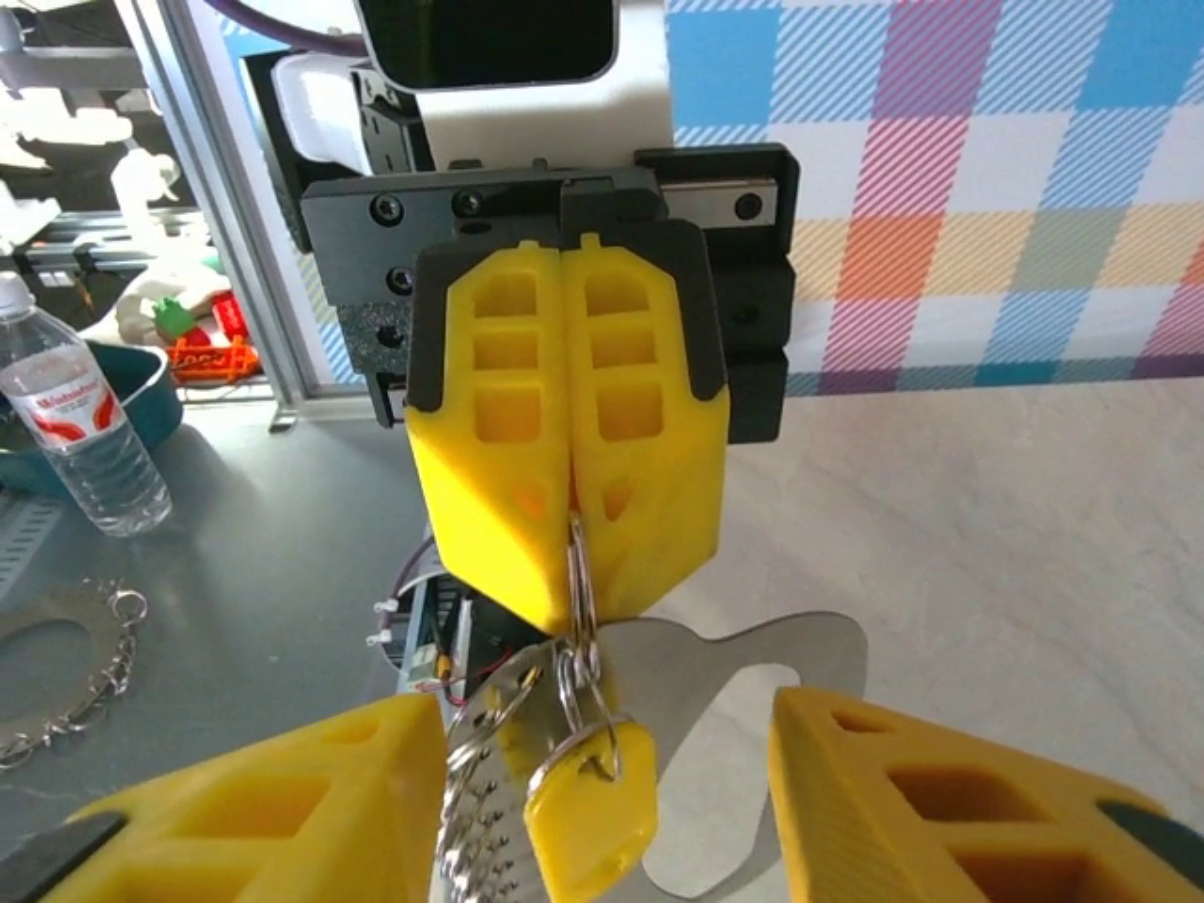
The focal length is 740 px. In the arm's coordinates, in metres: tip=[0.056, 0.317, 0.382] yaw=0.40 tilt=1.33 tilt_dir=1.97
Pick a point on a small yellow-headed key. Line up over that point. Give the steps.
Small yellow-headed key: at (599, 809)
Spot straight below the gripper: (605, 835)
Gap right in the picture: about -0.001 m
Gap up in the picture: about 0.004 m
Picture right, in the arm's axes = (cos(yaw), sin(yaw)) = (cos(0.40), sin(0.40)) = (0.921, 0.389)
Picture up, in the arm's axes = (-sin(yaw), cos(yaw)) = (-0.389, 0.921)
Move = gap right * picture right + gap up * picture up = -0.001 * (0.921, 0.389) + 0.004 * (-0.389, 0.921) = (-0.002, 0.003) m
Goal = tip + move = (0.056, 0.317) + (-0.002, 0.003) = (0.054, 0.320) m
Distance to move = sqrt((-0.002)^2 + 0.003^2) = 0.004 m
Lined up to begin with (within 0.02 m)? 0.004 < 0.02, so yes
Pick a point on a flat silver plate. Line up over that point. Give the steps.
Flat silver plate: at (753, 687)
Spot straight below the gripper: (605, 835)
Gap right in the picture: about 0.102 m
Gap up in the picture: about 0.238 m
Picture right, in the arm's axes = (cos(yaw), sin(yaw)) = (cos(0.40), sin(0.40)) = (0.921, 0.389)
Picture up, in the arm's axes = (-sin(yaw), cos(yaw)) = (-0.389, 0.921)
Move = gap right * picture right + gap up * picture up = 0.102 * (0.921, 0.389) + 0.238 * (-0.389, 0.921) = (0.001, 0.259) m
Goal = tip + move = (0.056, 0.317) + (0.001, 0.259) = (0.057, 0.576) m
Distance to move = sqrt(0.001^2 + 0.259^2) = 0.259 m
Lined up to begin with (within 0.02 m)? 0.259 >= 0.02, so no
